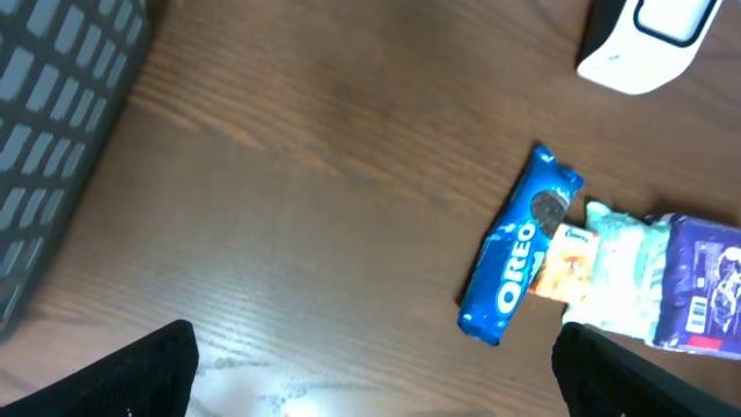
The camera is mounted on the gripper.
The gap between the jaw tips and the Oreo pack @ (518, 246) is about 11.3 inches.
